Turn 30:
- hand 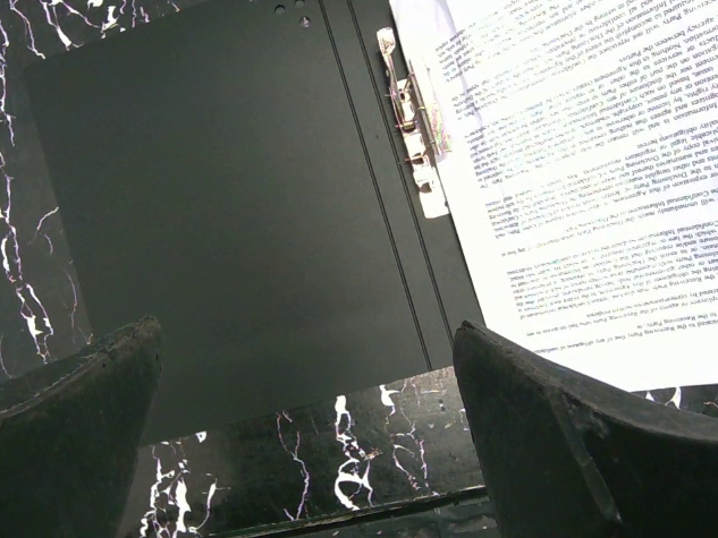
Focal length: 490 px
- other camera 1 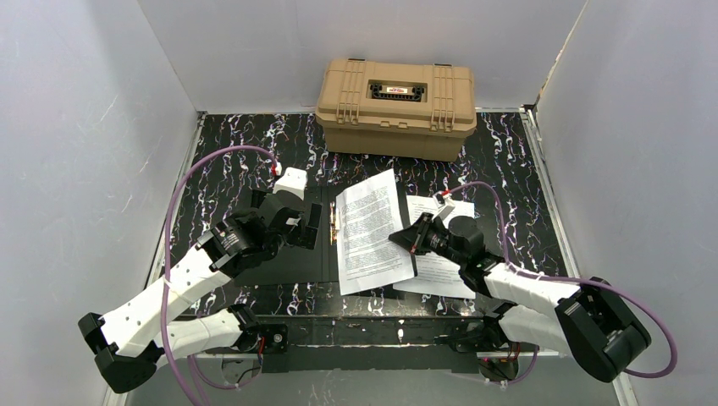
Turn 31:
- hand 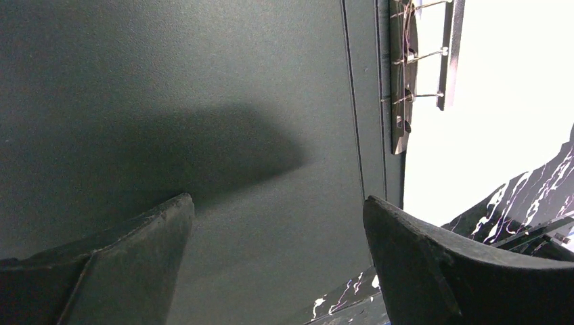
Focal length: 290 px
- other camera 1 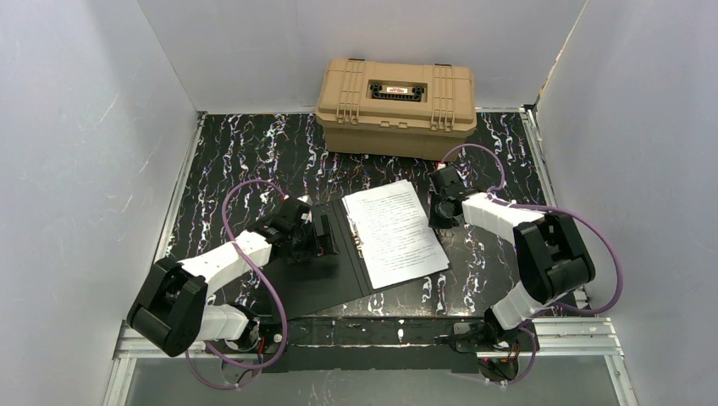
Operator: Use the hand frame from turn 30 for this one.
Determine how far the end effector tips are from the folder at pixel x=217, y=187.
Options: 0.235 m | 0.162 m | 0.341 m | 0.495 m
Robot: 0.235 m
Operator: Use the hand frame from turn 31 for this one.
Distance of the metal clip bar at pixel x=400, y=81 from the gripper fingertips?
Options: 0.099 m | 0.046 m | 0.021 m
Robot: 0.099 m
